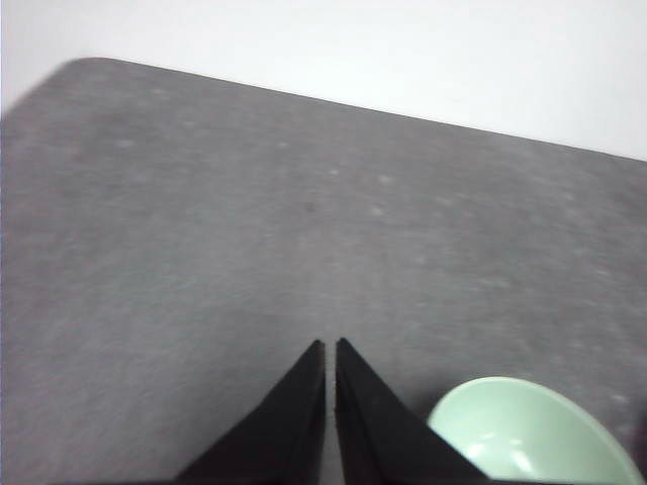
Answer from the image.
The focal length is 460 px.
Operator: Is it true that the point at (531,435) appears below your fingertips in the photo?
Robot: yes
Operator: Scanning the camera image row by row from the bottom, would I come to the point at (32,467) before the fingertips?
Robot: yes
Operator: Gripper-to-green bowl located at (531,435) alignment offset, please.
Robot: right: 13.6 cm, down: 16.4 cm
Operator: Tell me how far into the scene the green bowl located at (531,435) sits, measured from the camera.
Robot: 31.7 cm
